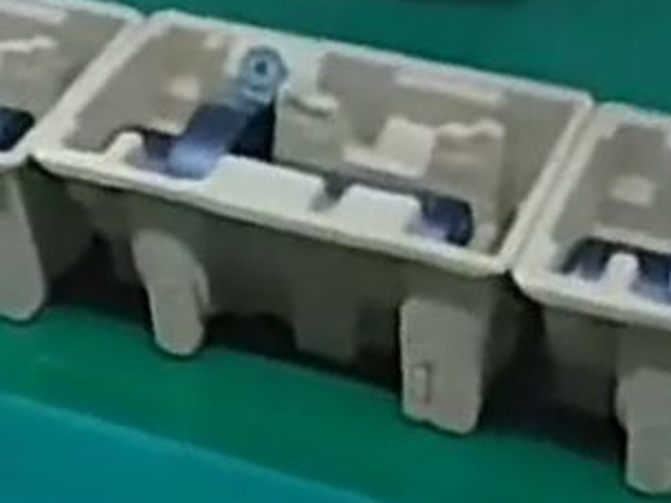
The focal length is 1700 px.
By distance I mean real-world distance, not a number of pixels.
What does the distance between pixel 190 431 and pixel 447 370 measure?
0.140 m

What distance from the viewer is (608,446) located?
75.3cm

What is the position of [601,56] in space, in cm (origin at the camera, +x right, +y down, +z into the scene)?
(19.6, -14.5, 129.2)

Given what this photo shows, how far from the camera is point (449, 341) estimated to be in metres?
0.744

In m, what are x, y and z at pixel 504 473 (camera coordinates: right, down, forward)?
(0.075, 0.100, 0.771)

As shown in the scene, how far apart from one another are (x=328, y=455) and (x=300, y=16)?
1.956 ft

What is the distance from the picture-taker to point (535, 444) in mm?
766

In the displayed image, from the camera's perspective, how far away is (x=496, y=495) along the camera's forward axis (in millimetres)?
773

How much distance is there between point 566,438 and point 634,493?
0.037m

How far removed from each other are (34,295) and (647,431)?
0.995 ft

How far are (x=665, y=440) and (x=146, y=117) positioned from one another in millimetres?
305

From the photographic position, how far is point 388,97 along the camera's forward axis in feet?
2.719

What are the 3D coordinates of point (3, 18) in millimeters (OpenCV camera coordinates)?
(-172, -121, 873)

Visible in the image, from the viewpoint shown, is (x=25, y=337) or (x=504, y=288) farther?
(x=25, y=337)

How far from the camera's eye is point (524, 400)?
764mm

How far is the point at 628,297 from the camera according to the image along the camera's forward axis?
67.5 centimetres

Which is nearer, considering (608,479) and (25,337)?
(608,479)

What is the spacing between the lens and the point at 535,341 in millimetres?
742

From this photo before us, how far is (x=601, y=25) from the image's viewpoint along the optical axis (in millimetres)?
1286

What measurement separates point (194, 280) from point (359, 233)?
0.342 feet
